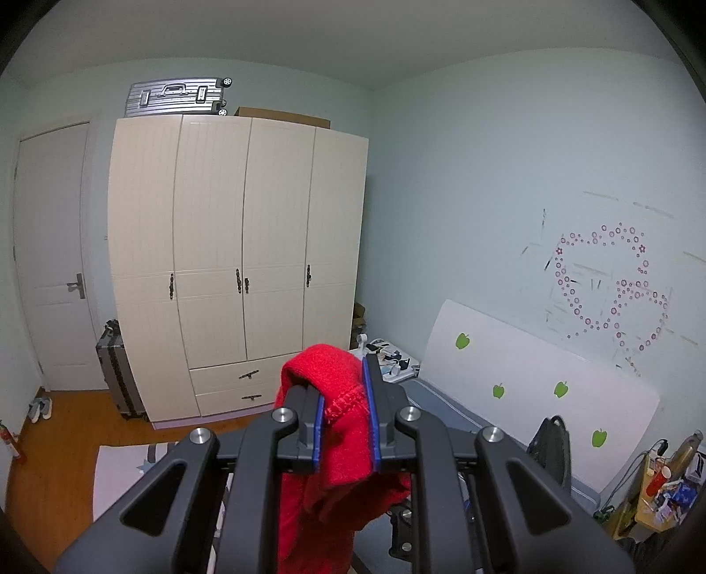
Prompt: What depth does the camera see the spot at (212, 251) at?
Response: 46.5 in

Prompt: which one closer to camera, the spot at (367, 362) or the spot at (508, 121)?
Response: the spot at (367, 362)

Prompt: Depth reading at the spot at (478, 85)?
Response: 45.0 in

Prompt: How much distance separates the camera from the spot at (242, 257)?
Response: 49.9 in

Prompt: In this picture, how far from the camera is the spot at (476, 184)?
Response: 51.7 in

